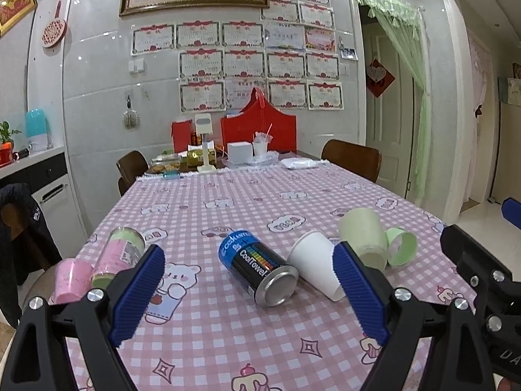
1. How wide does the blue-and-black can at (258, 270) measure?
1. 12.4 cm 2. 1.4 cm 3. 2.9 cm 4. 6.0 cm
4.
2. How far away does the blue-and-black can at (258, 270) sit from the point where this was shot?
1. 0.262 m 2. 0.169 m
1.
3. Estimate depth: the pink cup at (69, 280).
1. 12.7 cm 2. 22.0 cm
2.
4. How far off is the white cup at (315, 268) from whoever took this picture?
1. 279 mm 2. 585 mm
1.
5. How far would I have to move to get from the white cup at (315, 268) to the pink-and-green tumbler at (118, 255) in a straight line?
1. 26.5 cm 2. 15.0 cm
1.
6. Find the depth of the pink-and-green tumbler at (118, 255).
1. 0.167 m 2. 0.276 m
2.
